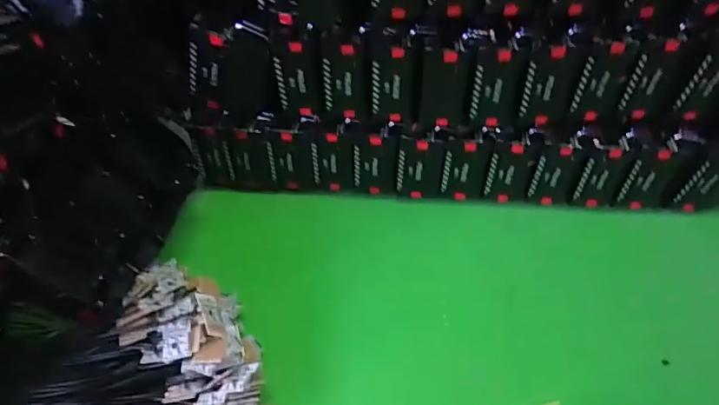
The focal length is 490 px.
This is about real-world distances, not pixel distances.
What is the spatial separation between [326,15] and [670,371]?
493 millimetres

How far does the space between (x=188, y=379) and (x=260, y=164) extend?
298 millimetres

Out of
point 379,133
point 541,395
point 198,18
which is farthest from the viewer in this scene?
point 379,133

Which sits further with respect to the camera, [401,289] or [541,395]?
[401,289]

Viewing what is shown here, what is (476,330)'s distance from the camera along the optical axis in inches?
20.09

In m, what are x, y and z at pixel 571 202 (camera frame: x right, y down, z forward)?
(0.282, 0.001, 0.651)

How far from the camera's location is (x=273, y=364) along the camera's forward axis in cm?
47.4

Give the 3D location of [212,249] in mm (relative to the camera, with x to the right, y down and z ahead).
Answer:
(-175, 56, 584)

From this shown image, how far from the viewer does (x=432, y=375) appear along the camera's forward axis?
1.537ft

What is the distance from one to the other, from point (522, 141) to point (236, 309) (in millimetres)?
381

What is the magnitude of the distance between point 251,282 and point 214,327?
110 millimetres

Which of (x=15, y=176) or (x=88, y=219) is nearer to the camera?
(x=15, y=176)

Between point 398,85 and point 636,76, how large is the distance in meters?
0.260

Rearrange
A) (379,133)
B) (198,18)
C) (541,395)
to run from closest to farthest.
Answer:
1. (541,395)
2. (198,18)
3. (379,133)

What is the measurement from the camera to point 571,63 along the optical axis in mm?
525

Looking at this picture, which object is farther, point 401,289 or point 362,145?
point 362,145

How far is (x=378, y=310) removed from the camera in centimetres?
52.9

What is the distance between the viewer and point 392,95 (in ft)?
1.841

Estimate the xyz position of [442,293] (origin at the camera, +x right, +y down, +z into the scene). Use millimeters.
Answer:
(93, 102, 550)

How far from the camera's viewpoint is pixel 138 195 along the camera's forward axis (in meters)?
0.621

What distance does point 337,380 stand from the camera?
46.5cm

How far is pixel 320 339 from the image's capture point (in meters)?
0.499

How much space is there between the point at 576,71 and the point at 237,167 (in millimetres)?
422
